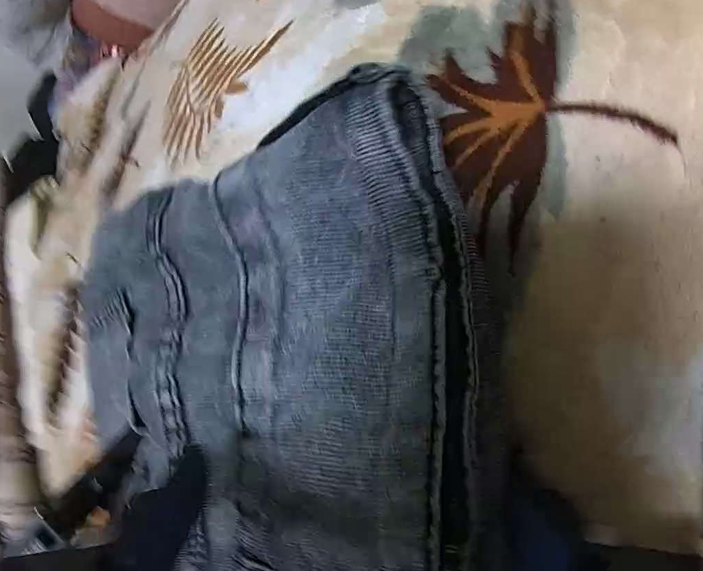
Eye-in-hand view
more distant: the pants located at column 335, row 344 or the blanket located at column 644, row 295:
The pants
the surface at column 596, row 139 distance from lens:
4 in
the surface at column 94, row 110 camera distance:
21 in
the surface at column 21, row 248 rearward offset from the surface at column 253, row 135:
14 in
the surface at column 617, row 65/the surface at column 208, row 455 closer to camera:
The surface at column 617, row 65
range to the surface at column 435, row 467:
4 in
